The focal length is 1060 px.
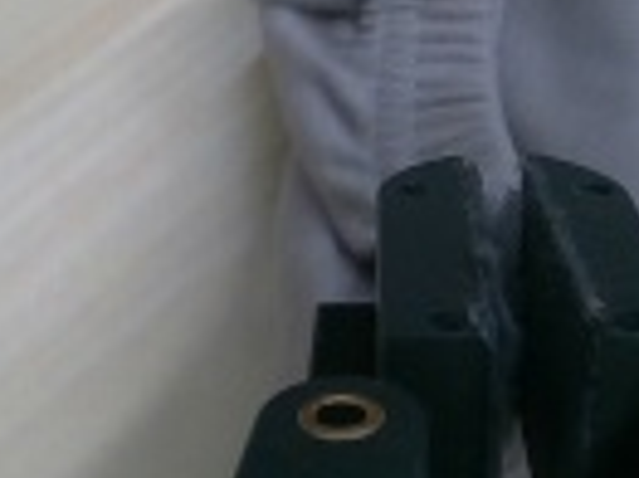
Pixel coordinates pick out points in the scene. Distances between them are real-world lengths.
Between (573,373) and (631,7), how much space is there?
0.138 meters

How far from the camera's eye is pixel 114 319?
201mm

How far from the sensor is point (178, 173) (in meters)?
0.216

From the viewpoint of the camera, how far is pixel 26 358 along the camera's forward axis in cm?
19.6

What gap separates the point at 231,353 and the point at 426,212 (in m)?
0.101

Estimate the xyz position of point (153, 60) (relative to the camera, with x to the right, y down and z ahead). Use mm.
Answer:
(-35, -39, 229)

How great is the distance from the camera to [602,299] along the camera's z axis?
0.082 metres

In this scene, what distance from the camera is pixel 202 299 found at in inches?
8.01

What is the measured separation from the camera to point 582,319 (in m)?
0.081

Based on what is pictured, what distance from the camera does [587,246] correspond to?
0.300 ft

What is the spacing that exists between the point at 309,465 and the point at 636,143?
13.8 cm

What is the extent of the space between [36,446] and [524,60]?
11.4 cm

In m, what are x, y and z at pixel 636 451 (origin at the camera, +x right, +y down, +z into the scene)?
(0.024, 0.016, 0.079)

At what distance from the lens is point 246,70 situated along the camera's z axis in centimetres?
23.0

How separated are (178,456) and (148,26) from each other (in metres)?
0.096

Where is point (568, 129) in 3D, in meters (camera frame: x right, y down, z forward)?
(0.046, -0.020, 0.194)

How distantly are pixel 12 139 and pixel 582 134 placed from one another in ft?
0.371

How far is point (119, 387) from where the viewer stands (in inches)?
7.65
